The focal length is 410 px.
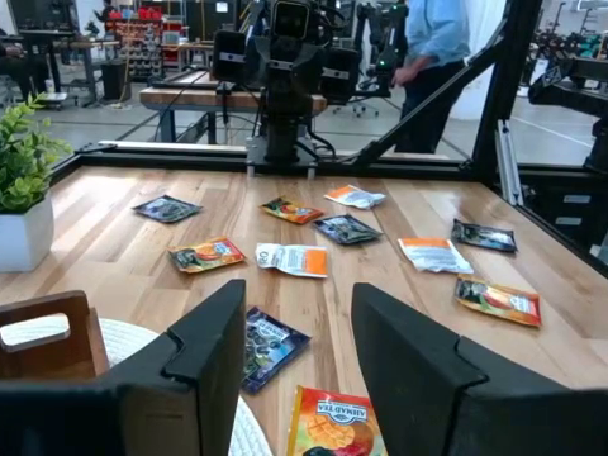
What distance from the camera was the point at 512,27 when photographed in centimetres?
65.5

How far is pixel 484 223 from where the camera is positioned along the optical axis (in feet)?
2.079

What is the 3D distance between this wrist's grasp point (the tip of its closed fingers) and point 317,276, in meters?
0.331

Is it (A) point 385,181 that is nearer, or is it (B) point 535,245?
(B) point 535,245

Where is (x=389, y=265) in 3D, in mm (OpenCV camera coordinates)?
(97, 43, 483)

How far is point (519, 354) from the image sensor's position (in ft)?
1.160

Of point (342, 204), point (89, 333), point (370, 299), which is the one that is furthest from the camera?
point (342, 204)

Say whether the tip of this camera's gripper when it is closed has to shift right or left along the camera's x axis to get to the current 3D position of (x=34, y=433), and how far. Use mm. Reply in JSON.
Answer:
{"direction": "left", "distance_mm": 24}

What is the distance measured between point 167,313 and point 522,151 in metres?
3.653

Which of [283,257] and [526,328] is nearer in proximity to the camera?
[526,328]

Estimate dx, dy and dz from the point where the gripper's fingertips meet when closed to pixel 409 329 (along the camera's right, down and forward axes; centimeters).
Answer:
(1.9, -0.1, -3.1)

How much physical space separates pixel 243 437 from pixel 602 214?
2.732 ft

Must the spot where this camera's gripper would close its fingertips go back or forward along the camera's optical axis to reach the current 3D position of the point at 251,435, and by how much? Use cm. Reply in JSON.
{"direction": "forward", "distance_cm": 14.7}

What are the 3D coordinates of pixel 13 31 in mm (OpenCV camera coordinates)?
(-3054, -2074, 4046)

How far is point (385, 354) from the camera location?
0.085m

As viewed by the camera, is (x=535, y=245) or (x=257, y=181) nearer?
(x=535, y=245)

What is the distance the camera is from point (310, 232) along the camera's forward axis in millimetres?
553

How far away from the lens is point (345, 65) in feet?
1.795

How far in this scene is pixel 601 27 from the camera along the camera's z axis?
395.1 cm

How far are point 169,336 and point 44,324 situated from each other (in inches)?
13.08

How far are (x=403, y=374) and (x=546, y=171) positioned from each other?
2.739 ft

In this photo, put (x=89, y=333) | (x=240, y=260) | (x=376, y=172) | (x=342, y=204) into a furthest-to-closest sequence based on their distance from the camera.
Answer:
(x=376, y=172)
(x=342, y=204)
(x=240, y=260)
(x=89, y=333)

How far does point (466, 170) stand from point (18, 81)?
4.974 meters

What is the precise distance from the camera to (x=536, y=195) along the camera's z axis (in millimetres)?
793

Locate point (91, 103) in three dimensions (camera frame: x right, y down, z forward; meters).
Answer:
(-2.412, -1.419, 4.466)

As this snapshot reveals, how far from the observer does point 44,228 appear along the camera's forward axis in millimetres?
425

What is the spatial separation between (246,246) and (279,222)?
0.093 m
